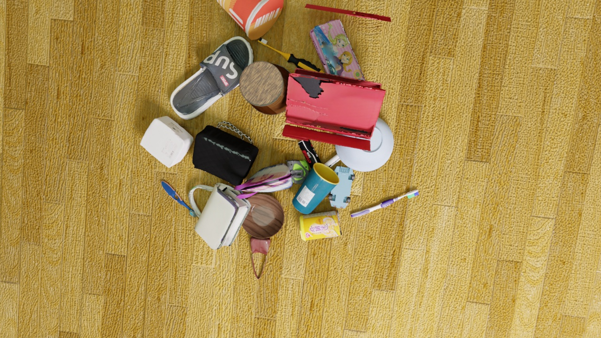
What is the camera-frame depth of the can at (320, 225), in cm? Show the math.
Edge pixels: (299, 228), (339, 223)
True span across the view ≈ 10.5 cm
Span in pixels = sqrt((339 - 299)^2 + (228 - 223)^2) = 40 px
Focal length ≈ 430 px
Depth = focal length * true span / span in pixels = 430 * 10.5 / 40 = 112.9 cm
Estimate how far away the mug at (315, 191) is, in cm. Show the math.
Edge pixels: (329, 167), (300, 212)
True span across the view ≈ 13.7 cm
Span in pixels = sqrt((329 - 300)^2 + (212 - 167)^2) = 54 px
Depth = focal length * true span / span in pixels = 430 * 13.7 / 54 = 109.1 cm
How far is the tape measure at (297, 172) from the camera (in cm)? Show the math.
Edge pixels: (297, 160), (297, 184)
True span across the view ≈ 6.2 cm
Span in pixels = 184 - 160 = 24 px
Depth = focal length * true span / span in pixels = 430 * 6.2 / 24 = 111.1 cm
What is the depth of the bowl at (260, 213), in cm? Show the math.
Edge pixels: (263, 193), (263, 238)
True span across the view ≈ 12.0 cm
Span in pixels = 238 - 193 = 45 px
Depth = focal length * true span / span in pixels = 430 * 12.0 / 45 = 114.7 cm
